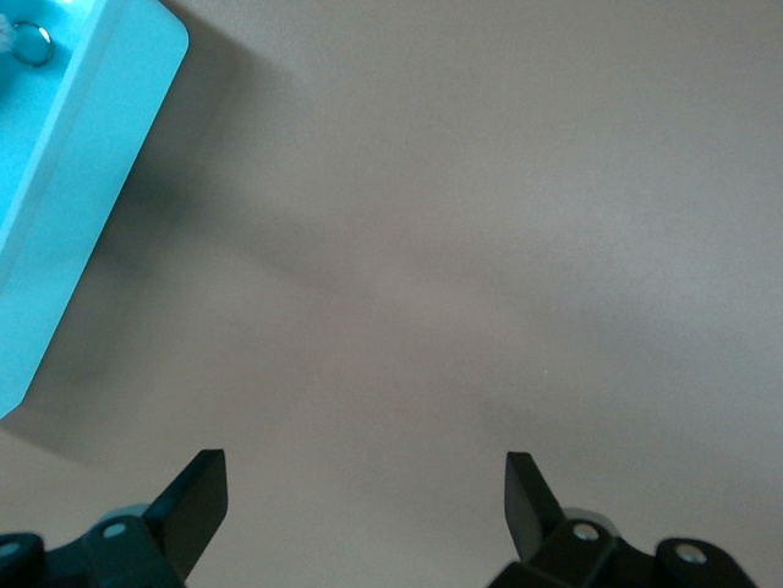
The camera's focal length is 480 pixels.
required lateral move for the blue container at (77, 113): Left.
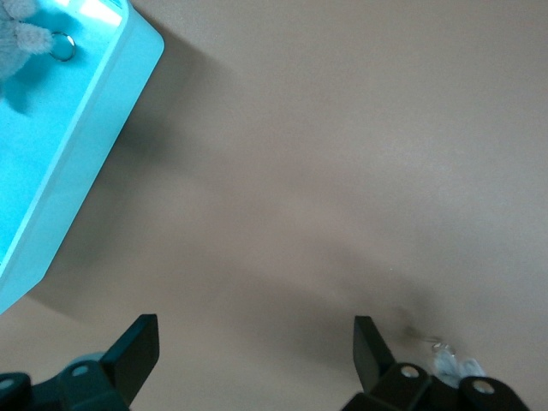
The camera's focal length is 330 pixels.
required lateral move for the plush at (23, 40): Left.
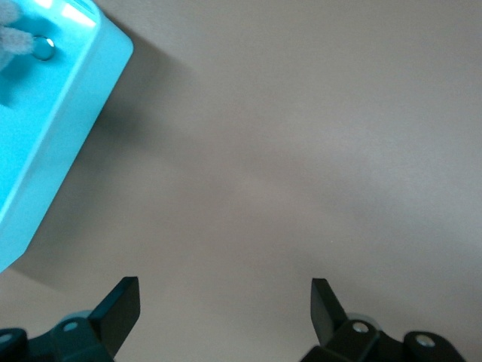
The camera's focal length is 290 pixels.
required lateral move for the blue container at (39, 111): Left.
